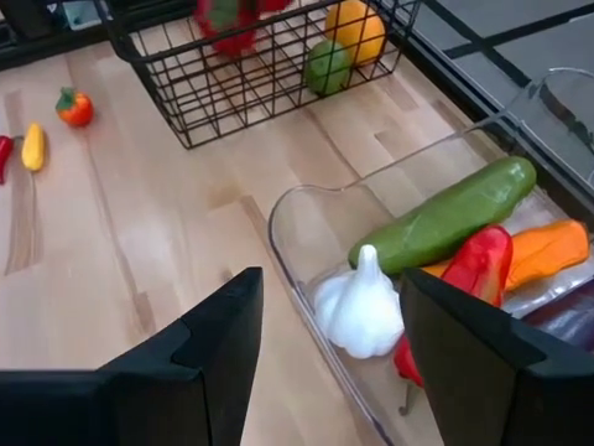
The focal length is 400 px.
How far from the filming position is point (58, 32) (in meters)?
0.47

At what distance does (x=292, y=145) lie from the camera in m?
0.39

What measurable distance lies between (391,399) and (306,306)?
0.09 m

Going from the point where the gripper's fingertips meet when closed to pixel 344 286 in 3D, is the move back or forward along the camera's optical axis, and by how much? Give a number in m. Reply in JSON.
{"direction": "forward", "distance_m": 0.149}

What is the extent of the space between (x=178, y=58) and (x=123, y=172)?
0.552 ft

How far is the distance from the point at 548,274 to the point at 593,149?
154 mm

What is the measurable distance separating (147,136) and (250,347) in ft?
1.19

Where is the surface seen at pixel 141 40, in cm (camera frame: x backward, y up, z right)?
(-47.4, 21.6, -18.4)

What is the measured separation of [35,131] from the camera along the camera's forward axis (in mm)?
392

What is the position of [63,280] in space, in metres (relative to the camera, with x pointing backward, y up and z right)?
(-0.321, -0.046, -0.185)

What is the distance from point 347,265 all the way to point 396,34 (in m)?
0.28

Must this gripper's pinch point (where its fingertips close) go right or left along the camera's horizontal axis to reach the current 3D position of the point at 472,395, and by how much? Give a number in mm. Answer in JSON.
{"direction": "right", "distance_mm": 21}

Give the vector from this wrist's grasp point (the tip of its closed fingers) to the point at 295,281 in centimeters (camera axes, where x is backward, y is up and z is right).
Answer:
(-20.3, -2.8, -1.4)

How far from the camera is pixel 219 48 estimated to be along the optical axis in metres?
0.44

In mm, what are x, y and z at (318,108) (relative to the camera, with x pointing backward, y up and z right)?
(-414, 118, 23)

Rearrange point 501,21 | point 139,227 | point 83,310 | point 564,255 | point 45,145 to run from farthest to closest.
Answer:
point 501,21 > point 45,145 > point 139,227 > point 83,310 > point 564,255

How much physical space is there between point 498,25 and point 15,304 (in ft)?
7.20

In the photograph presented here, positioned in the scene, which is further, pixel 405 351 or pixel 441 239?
pixel 441 239

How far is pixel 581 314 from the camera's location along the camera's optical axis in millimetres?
251

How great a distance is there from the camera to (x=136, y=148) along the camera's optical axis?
39.4 centimetres

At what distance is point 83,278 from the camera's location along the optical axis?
322mm

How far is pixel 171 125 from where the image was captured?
0.41m

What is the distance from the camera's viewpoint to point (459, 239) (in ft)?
0.93

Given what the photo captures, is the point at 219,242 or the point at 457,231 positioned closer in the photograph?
the point at 457,231

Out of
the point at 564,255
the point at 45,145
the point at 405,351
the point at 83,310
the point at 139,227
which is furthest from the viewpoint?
the point at 45,145

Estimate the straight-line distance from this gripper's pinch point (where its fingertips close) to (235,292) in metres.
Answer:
0.03

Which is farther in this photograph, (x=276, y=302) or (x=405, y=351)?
(x=276, y=302)
